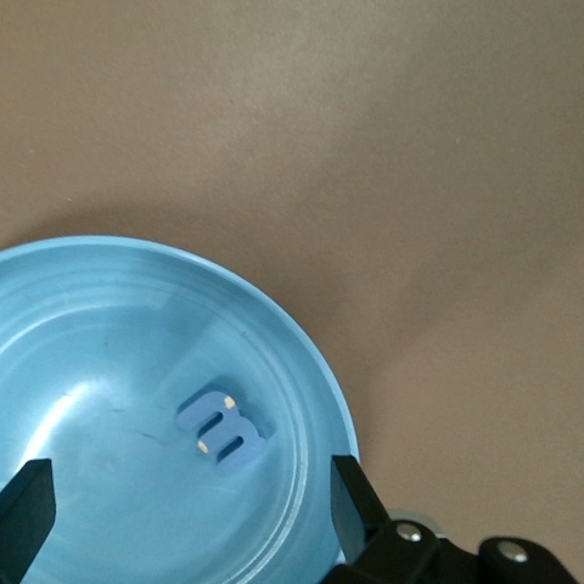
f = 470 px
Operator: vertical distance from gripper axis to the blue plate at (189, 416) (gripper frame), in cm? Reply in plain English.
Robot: Nudge it 0.6 cm up.
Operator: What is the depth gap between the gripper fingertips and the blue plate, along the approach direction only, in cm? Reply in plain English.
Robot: I'd say 3.1 cm.
